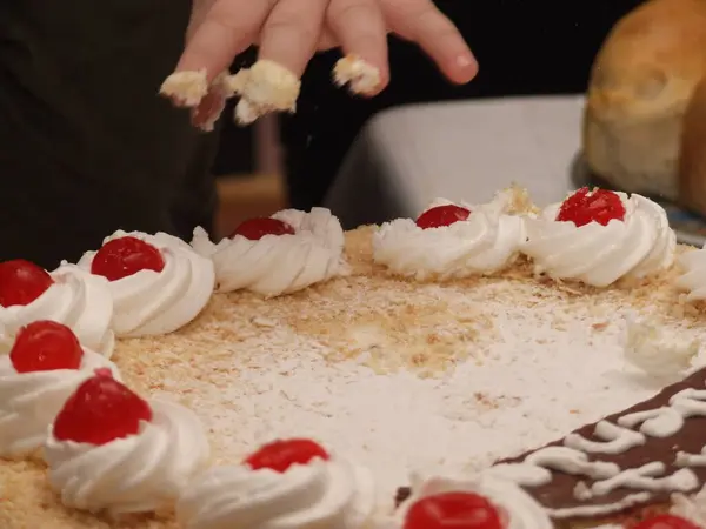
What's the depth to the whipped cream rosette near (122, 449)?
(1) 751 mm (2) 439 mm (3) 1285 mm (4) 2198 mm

2

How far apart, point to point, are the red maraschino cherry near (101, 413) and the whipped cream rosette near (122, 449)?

10 mm.

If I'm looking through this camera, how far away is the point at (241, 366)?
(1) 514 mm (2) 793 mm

1

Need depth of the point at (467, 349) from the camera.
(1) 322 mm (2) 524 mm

2

